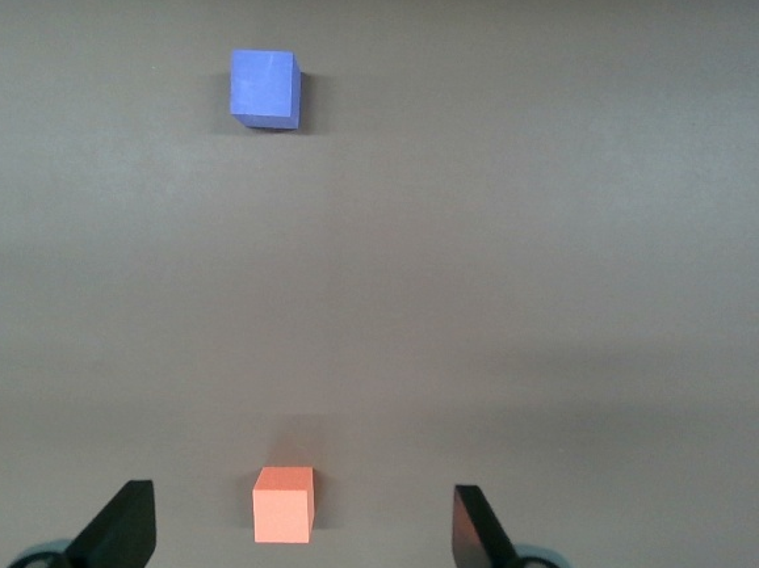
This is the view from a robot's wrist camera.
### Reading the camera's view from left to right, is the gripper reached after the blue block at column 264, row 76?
yes

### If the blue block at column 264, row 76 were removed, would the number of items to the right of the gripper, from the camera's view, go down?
no

